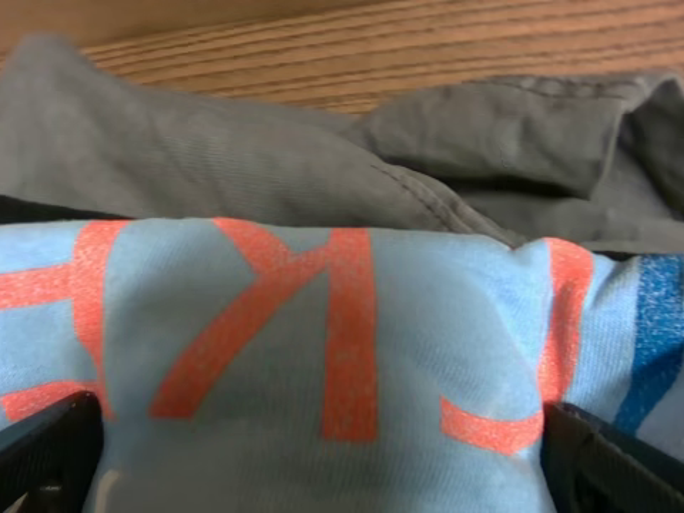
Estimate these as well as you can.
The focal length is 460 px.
### I'd like the distance from the camera to the surface at (70,285). Give it in mm.
86 mm

### Tell me how far into the scene the surface at (166,321) sits, measured from the camera. Give it in mm.
85 mm

### What's the depth to the surface at (181,278) in mm?
87 mm

### Looking at this photo, what's the depth of the surface at (680,308) in mm?
89 mm

### what depth is the surface at (366,431) at
Give it in mm.
79 mm

### What's the depth of the surface at (49,308) in this frame in mm?
86 mm

### Determine the distance from the surface at (680,308) to the surface at (166,321). Give it in mm.
97 mm

